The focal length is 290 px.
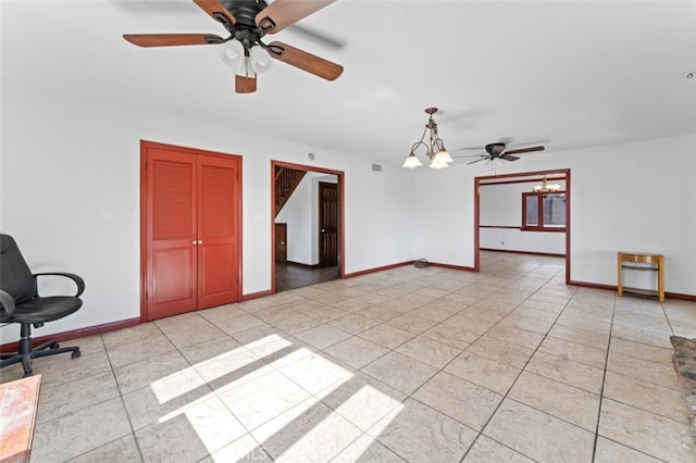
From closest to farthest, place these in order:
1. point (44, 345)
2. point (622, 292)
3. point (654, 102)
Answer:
point (44, 345)
point (654, 102)
point (622, 292)

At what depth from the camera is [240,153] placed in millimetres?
4227

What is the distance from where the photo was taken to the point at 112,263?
323cm

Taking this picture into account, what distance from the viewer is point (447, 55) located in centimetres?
228

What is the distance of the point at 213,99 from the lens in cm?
312

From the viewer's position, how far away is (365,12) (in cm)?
180

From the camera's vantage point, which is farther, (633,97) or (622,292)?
(622,292)

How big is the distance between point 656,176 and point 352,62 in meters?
5.35

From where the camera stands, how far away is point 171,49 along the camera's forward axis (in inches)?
86.8

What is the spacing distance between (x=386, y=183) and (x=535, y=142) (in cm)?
300

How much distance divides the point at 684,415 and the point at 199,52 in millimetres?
4178

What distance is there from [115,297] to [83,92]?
216cm

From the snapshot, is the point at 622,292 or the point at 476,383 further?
the point at 622,292

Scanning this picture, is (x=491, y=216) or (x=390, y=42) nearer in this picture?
(x=390, y=42)

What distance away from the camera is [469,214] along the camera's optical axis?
6730 mm

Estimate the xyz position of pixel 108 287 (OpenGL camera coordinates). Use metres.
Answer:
(-2.65, -0.62, -3.20)

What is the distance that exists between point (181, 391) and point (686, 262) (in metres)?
6.80

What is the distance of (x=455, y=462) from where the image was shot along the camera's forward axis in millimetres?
1502

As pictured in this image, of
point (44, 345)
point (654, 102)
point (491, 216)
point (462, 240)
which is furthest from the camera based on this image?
point (491, 216)

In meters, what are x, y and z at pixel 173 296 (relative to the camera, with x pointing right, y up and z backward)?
(-2.22, -0.82, -3.68)

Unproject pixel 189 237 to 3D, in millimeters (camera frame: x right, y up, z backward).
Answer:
(-2073, -78, -3793)

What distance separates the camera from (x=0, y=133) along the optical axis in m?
2.64

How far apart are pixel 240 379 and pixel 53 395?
4.20 feet
